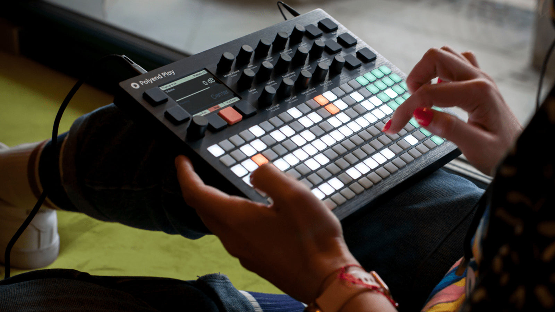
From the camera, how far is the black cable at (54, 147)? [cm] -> 72.6 cm
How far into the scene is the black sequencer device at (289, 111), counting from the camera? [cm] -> 67.0 cm
